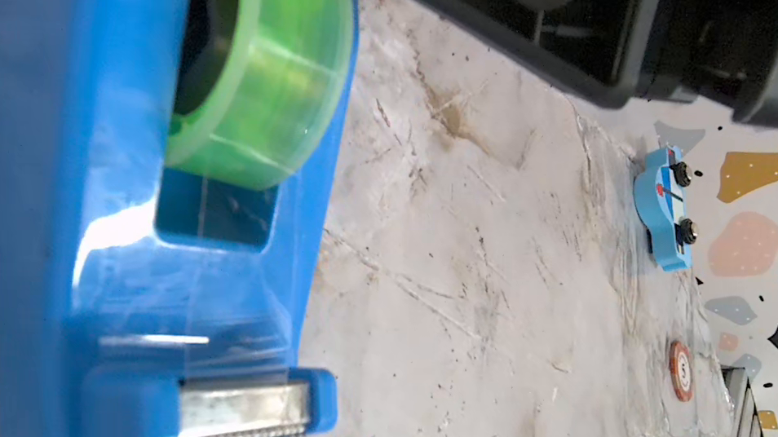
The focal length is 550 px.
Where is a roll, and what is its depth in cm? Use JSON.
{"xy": [260, 86], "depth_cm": 8.6}
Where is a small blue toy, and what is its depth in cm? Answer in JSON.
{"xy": [656, 188], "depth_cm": 35.5}
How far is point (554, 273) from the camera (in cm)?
26.8
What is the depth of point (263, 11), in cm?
8.3
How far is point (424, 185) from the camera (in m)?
0.20
